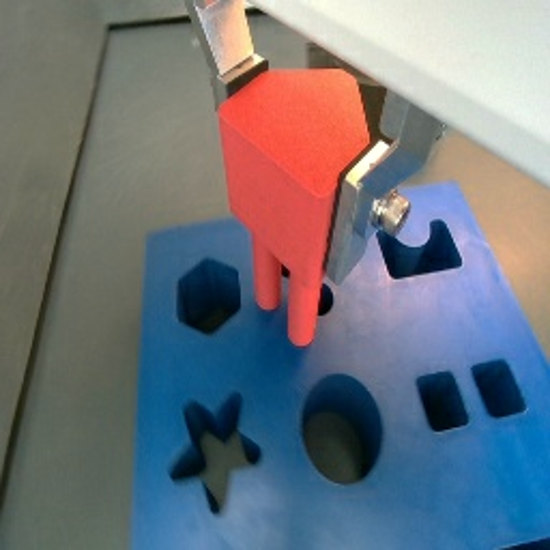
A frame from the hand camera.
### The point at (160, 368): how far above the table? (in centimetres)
Its height is 4.9 centimetres.

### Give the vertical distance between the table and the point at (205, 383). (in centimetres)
It's 4.9 centimetres up.

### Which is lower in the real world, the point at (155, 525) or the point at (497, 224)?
It's the point at (497, 224).

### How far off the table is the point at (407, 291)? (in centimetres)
It's 4.9 centimetres up.

